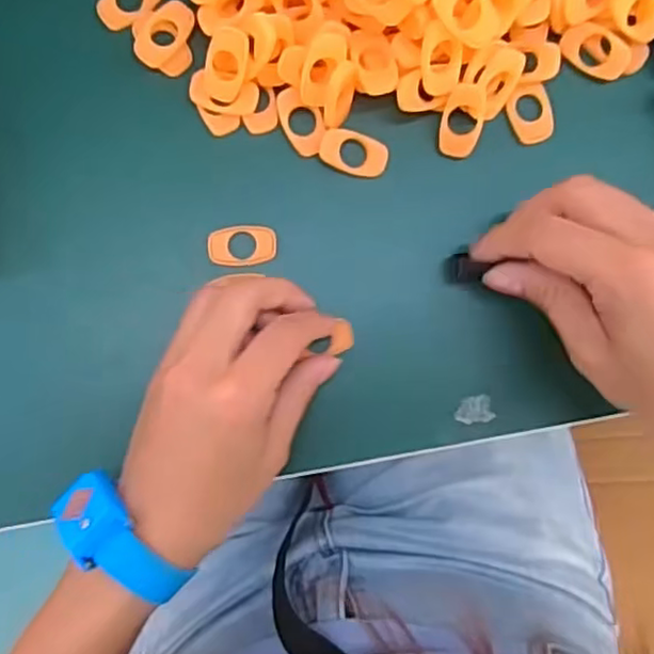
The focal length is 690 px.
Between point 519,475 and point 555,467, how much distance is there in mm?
39

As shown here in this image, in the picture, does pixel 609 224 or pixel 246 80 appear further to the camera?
pixel 246 80

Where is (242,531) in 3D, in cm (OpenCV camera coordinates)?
(-5.8, 13.9, 46.0)

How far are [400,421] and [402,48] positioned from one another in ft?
0.571

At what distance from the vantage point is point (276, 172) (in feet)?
1.126

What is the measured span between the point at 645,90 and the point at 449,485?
260 mm

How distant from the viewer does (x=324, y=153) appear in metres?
0.337

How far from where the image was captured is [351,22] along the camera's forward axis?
0.328 m

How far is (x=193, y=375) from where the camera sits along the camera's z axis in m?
0.268

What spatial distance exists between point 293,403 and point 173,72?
0.564ft

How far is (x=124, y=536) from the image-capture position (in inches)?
10.73

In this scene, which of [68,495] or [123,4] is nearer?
[68,495]

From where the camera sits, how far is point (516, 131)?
1.144 feet

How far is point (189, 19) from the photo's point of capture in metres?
0.332

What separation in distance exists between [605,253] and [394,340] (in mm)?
105

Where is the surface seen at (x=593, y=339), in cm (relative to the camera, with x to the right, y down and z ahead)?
(10.6, 0.6, 29.4)

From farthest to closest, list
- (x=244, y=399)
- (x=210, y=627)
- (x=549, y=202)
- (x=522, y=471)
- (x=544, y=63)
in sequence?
(x=522, y=471) → (x=210, y=627) → (x=544, y=63) → (x=549, y=202) → (x=244, y=399)

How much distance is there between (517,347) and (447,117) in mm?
115

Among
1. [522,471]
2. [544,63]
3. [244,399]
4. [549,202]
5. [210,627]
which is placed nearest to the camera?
[244,399]

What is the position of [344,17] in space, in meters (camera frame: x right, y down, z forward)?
(0.006, -0.142, 0.327)

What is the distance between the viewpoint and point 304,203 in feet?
1.133

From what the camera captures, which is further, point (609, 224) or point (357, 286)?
point (357, 286)

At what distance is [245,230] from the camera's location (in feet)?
1.099
